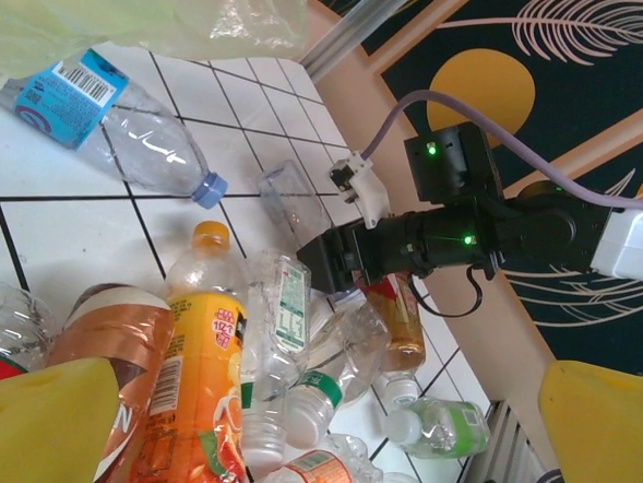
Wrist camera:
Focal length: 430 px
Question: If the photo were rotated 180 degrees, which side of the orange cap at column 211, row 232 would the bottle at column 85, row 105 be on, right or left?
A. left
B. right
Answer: B. right

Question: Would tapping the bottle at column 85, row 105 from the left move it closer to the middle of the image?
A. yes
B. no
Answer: A. yes

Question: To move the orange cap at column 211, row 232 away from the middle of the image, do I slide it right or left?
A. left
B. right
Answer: A. left

